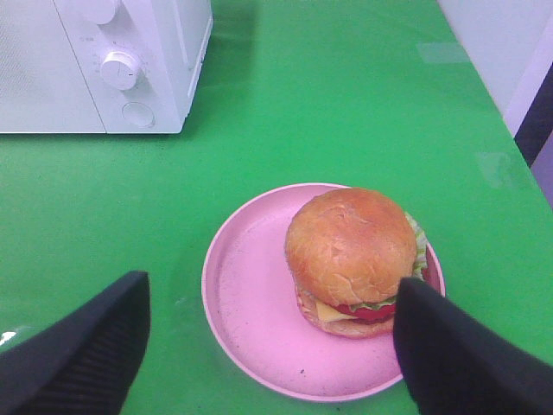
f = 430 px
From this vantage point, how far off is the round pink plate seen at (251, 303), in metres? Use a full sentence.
The camera sees the round pink plate seen at (251, 303) at a depth of 0.383 m.
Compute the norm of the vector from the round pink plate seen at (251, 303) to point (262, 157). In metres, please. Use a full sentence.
The distance separating the round pink plate seen at (251, 303) and point (262, 157) is roughly 0.195 m.
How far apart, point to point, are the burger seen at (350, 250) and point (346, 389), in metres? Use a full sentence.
Going straight from the burger seen at (350, 250) to point (346, 389) covers 0.110 m.
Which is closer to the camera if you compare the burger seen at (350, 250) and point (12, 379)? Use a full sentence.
Measured from the camera, the closer of the burger seen at (350, 250) and point (12, 379) is point (12, 379).
